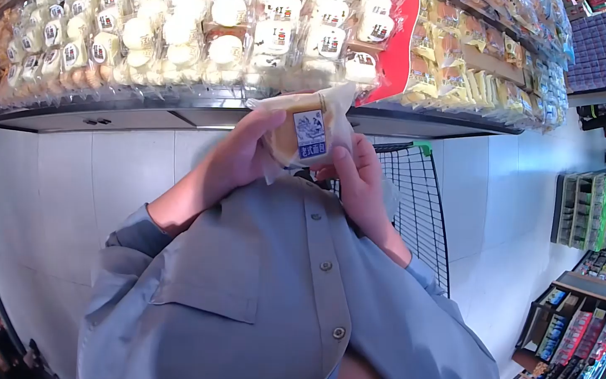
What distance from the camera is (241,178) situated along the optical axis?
335 millimetres

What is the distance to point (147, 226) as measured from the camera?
0.958 ft

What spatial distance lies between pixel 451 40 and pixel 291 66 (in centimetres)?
38.4

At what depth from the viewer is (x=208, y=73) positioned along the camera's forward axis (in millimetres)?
444

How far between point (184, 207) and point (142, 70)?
0.302 meters

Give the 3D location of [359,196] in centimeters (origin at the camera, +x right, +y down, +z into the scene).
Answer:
(7.0, 0.9, 31.7)

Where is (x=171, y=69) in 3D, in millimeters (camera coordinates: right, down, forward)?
(-266, -222, 415)

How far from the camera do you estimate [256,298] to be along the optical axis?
0.204 meters

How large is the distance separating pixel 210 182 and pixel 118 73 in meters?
0.342

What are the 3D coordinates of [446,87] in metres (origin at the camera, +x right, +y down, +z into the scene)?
(0.328, -0.229, 0.488)

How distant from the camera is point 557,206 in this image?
6.421ft

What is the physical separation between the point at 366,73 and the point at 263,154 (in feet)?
0.954

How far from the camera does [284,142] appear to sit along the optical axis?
0.300 m

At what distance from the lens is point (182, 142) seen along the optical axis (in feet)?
4.354

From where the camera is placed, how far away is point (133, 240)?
0.937 feet

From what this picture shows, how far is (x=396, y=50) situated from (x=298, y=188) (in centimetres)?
35.3

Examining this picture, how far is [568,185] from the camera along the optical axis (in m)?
1.819
